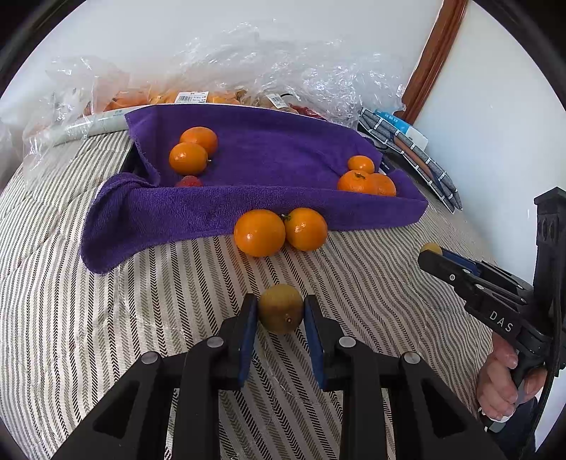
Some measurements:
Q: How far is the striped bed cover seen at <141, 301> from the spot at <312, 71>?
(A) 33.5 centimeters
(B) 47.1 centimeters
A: (B) 47.1 centimeters
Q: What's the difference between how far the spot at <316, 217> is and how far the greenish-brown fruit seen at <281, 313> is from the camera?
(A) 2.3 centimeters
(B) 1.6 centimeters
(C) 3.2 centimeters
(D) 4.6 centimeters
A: (D) 4.6 centimeters
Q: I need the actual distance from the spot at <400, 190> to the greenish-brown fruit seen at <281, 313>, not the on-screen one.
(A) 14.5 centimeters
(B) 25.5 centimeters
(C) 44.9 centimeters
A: (B) 25.5 centimeters
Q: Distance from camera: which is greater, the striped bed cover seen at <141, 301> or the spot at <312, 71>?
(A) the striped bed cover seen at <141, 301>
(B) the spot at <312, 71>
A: (B) the spot at <312, 71>
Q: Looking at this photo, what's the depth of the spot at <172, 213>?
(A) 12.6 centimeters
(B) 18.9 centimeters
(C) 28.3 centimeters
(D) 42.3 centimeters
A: (A) 12.6 centimeters
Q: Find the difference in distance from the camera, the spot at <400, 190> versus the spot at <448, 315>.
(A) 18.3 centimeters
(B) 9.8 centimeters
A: (B) 9.8 centimeters
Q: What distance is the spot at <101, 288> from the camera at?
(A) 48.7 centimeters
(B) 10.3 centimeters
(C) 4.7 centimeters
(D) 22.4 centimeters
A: (B) 10.3 centimeters
